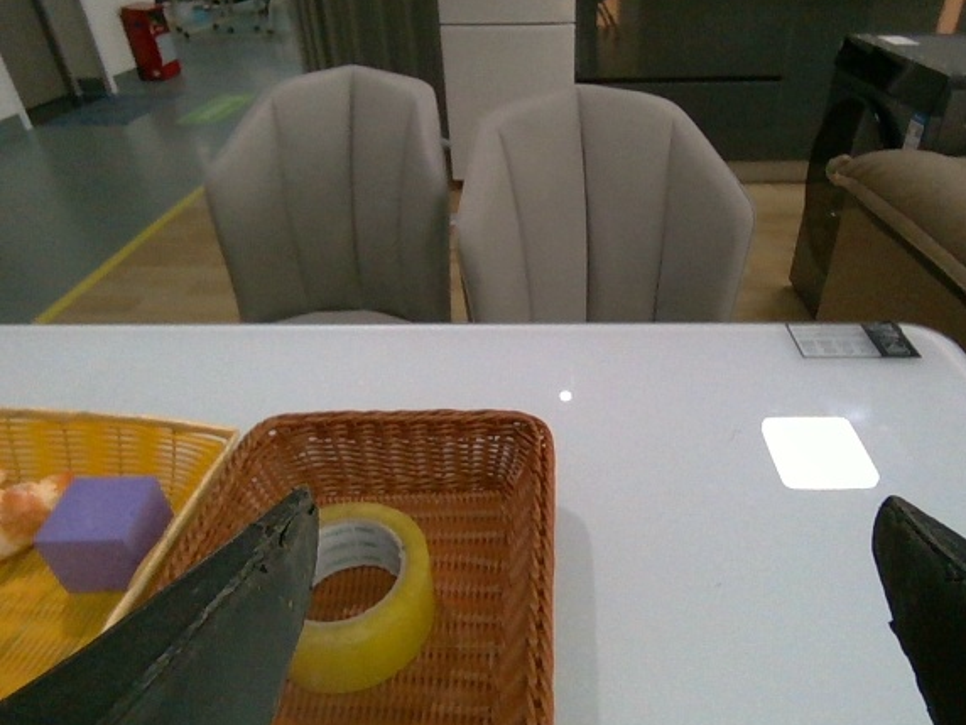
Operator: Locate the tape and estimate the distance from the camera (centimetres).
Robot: 358,595, 47 cm
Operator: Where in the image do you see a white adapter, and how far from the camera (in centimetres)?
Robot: I'd need a view that shows the white adapter, and this one doesn't.
